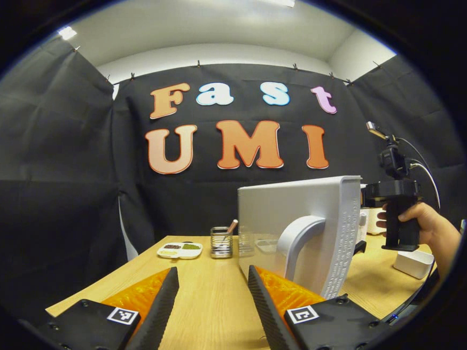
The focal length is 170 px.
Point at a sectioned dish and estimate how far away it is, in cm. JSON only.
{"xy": [179, 249], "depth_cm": 60.8}
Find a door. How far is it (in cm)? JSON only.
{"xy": [301, 224], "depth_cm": 15.0}
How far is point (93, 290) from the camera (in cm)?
26.1
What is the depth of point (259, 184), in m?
0.894
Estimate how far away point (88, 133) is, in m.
0.729
